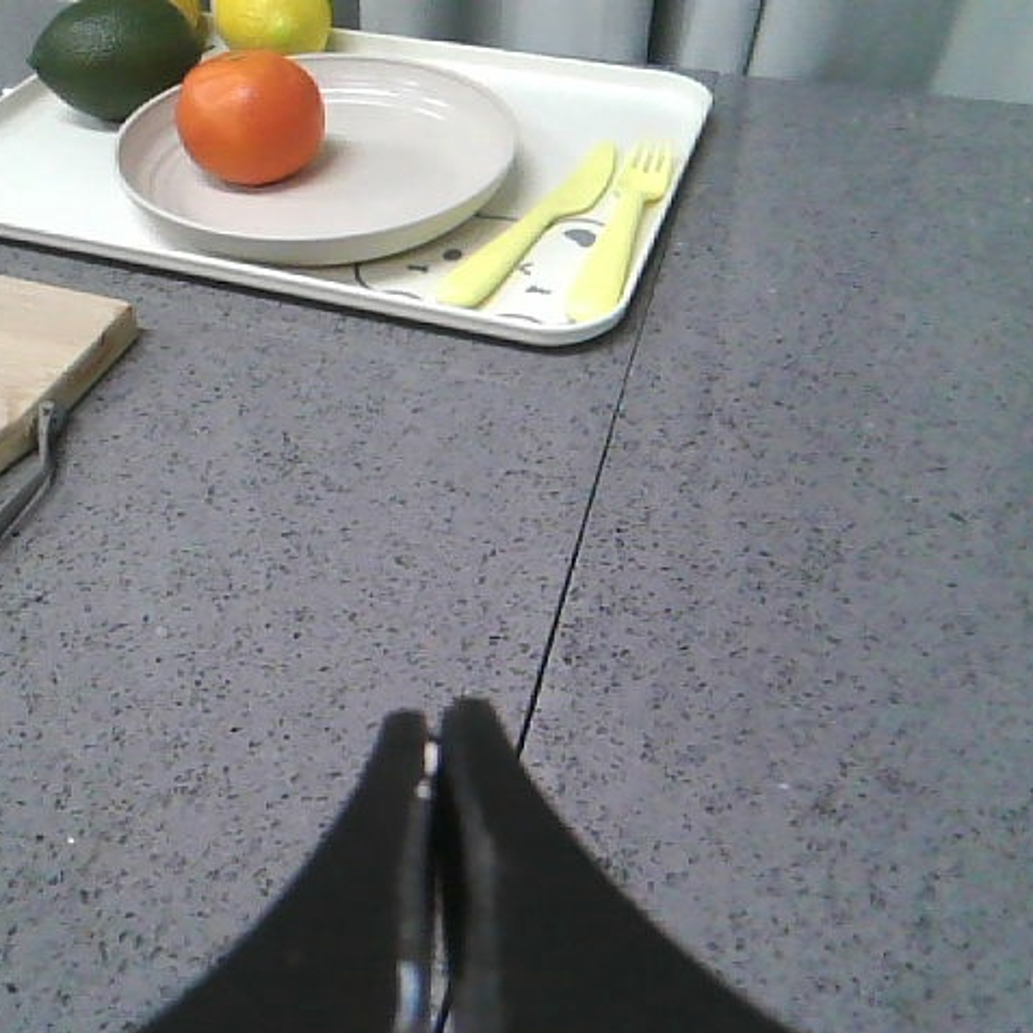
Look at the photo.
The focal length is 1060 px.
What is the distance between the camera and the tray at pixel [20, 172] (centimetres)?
56.3 cm.
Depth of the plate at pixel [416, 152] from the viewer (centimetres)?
57.1 cm.
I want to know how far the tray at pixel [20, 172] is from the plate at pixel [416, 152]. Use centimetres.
20.8 cm.
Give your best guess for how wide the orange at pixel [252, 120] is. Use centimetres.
7.0 cm.
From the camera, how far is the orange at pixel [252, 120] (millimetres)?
504 mm.
